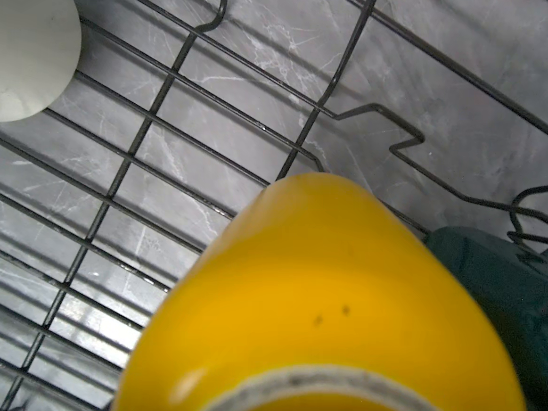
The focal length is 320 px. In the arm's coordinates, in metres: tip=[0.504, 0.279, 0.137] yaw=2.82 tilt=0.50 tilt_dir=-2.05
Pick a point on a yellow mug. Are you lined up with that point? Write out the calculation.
Yellow mug: pixel (319, 355)
Where the gripper would land: (294, 272)
Gap right in the image ≈ -0.002 m
Gap up in the image ≈ 0.022 m (measured parallel to the ground, though from here the point appears below the landing spot)
Image right, in the arm's axes = (cos(yaw), sin(yaw)) = (cos(2.82), sin(2.82)) = (-0.949, 0.316)
Image up, in the arm's axes = (-sin(yaw), cos(yaw)) = (-0.316, -0.949)
Move = gap right × image right + gap up × image up = -0.002 × (-0.949, 0.316) + 0.022 × (-0.316, -0.949) = (-0.005, -0.022) m
Target = tip + move = (0.504, 0.279) + (-0.005, -0.022) = (0.499, 0.257) m
Length of the move = √((-0.005)² + (-0.022)²) = 0.023 m
Lined up (within 0.02 m)? 0.023 ≥ 0.02, so no
